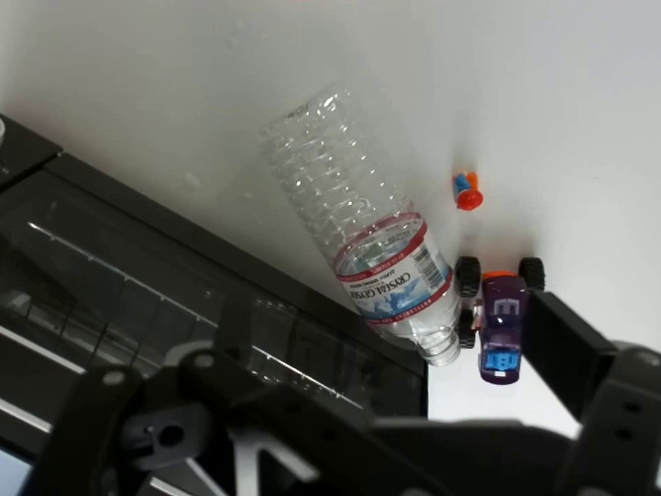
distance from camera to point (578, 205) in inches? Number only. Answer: 13.1
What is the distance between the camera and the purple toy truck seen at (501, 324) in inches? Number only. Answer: 12.7
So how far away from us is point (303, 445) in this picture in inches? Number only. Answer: 3.2
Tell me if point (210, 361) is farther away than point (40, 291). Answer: Nope.
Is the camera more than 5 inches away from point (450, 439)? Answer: Nope.
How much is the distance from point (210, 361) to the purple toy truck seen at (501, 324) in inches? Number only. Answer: 9.8
